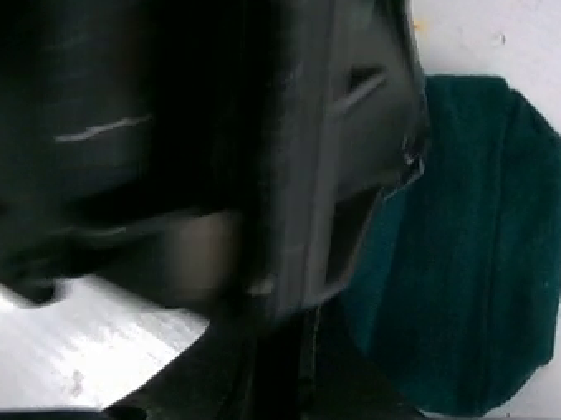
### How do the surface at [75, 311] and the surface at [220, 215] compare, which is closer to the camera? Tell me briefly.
The surface at [220, 215] sits closer.

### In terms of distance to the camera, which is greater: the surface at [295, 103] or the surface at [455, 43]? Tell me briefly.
My answer is the surface at [455, 43].

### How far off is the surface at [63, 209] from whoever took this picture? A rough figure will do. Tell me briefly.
6 centimeters, roughly.

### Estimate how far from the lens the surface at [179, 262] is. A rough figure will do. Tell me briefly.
7 centimeters or so.

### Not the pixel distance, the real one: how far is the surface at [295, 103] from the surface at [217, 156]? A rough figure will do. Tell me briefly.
I get 1 centimeter.

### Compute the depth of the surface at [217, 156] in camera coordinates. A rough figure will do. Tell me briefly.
6 centimeters from the camera.

